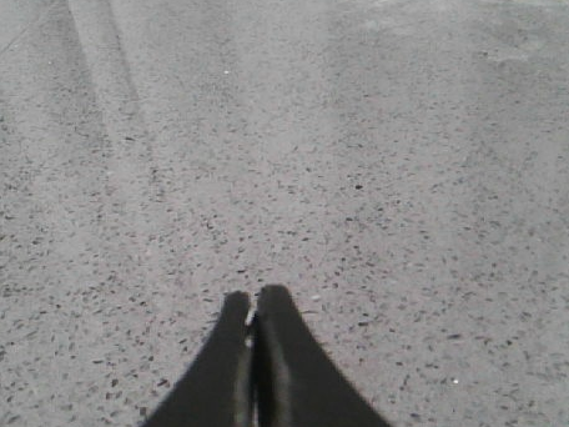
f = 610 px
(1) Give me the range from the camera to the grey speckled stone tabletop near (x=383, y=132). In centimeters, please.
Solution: The camera is 31.8 centimetres from the grey speckled stone tabletop near (x=383, y=132).
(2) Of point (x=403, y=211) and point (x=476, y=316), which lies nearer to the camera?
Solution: point (x=476, y=316)
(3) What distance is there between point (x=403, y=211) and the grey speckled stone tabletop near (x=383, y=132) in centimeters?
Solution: Roughly 7.0 centimetres.
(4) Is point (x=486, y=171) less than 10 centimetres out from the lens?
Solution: No.
